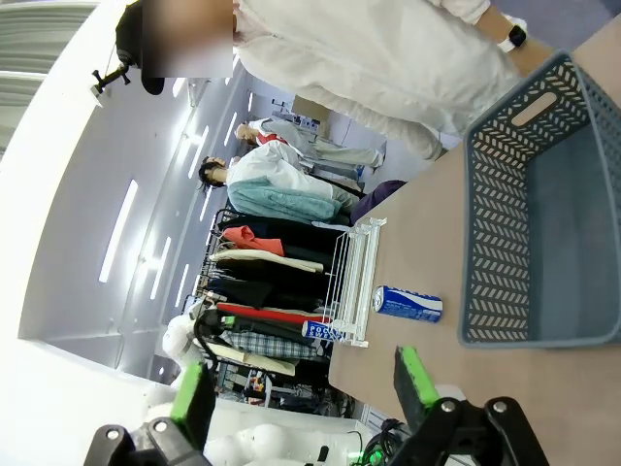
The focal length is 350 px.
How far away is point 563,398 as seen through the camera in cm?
31.0

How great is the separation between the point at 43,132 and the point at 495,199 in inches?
94.00

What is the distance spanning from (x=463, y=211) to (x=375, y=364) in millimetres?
439

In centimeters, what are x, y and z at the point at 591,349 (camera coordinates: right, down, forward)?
(32.0, 12.5, 29.5)

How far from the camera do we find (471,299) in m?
0.397

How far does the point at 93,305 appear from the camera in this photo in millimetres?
2745

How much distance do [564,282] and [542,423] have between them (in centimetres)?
18.2

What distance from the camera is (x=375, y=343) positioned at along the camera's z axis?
874 millimetres

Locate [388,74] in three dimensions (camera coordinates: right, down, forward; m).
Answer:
(0.149, -0.319, 0.616)

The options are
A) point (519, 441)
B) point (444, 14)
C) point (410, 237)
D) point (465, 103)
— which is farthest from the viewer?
point (410, 237)

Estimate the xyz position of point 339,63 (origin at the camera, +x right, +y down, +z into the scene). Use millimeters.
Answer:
(54, -338, 616)

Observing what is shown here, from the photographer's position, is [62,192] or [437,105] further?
[62,192]

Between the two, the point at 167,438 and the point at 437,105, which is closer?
the point at 167,438

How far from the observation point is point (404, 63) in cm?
59.3

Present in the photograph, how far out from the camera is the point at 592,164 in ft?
1.136

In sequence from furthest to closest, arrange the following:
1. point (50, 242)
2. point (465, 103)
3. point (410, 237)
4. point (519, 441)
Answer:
point (50, 242), point (410, 237), point (465, 103), point (519, 441)

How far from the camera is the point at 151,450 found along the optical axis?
7.9 cm

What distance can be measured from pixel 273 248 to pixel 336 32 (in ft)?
3.857

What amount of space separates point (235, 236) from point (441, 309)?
1.167 metres

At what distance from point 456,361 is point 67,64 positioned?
2599 millimetres

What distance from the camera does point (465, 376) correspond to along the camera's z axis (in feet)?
1.668

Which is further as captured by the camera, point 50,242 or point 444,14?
point 50,242

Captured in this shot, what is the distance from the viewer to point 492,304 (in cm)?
40.7
